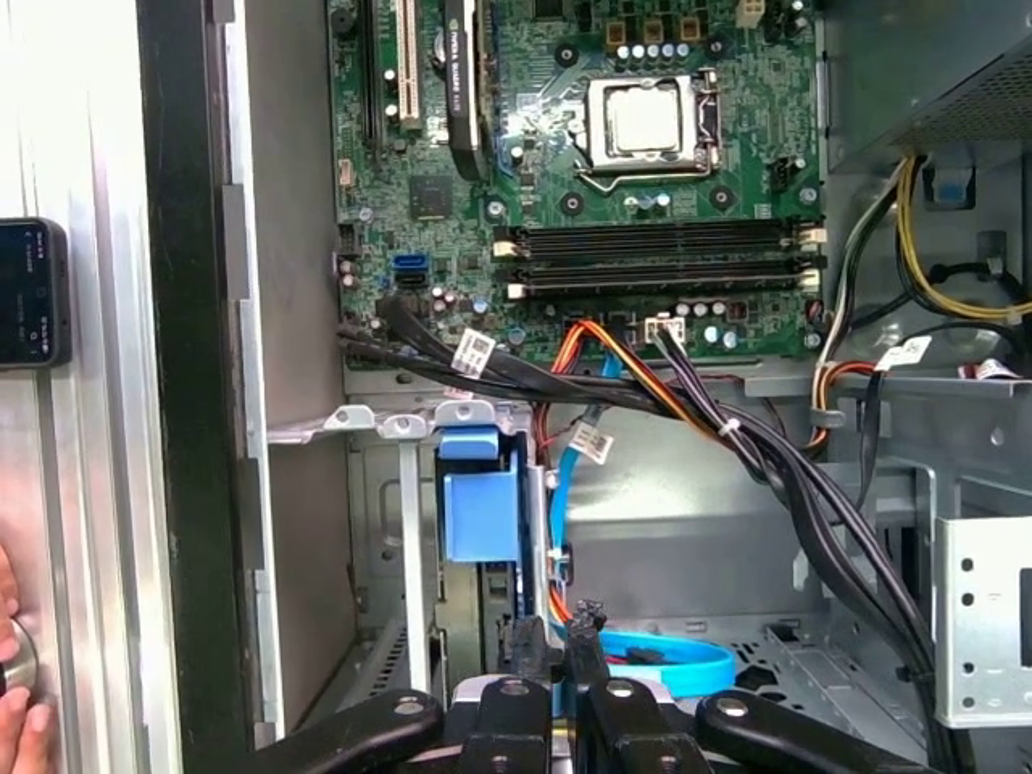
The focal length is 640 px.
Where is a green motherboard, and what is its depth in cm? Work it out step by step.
Location: (532, 241)
Edges: (337, 181), (819, 181)
Span in the image = 819 - 337 = 482 px
Physical span ≈ 24.4 cm
Depth = focal length · physical span / span in the image = 640 · 24.4 / 482 = 32.4 cm
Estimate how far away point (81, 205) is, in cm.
34.8
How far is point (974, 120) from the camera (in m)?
0.264
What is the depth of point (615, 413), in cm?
34.6
